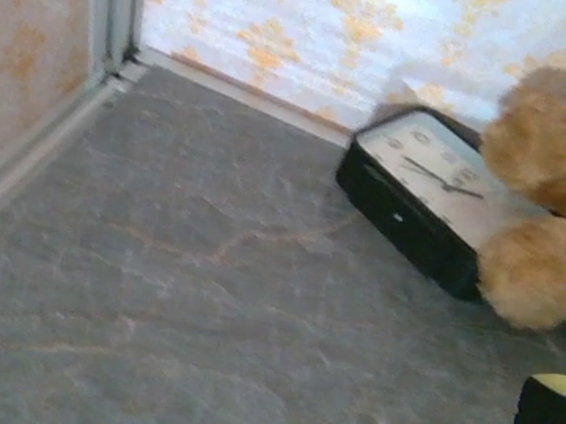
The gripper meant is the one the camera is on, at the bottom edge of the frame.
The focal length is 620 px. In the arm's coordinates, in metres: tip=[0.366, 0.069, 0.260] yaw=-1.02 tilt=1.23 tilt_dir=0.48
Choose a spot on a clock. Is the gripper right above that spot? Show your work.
Clock: at (420, 195)
Spot straight below the gripper: below the picture
Error right in the picture ~ 0.189 m
Error up in the picture ~ 0.262 m
Picture right, in the arm's axes = (cos(yaw), sin(yaw)) = (cos(-1.02), sin(-1.02)) = (0.523, -0.852)
Picture up, in the arm's axes = (-sin(yaw), cos(yaw)) = (0.852, 0.523)
Move = error right * picture right + error up * picture up = 0.189 * (0.523, -0.852) + 0.262 * (0.852, 0.523) = (0.322, -0.024) m
Goal = tip + move = (0.366, 0.069) + (0.322, -0.024) = (0.688, 0.045) m
Length of the move = sqrt(0.322**2 + (-0.024)**2) = 0.323 m
Lined up (within 0.02 m)? 0.323 >= 0.02, so no
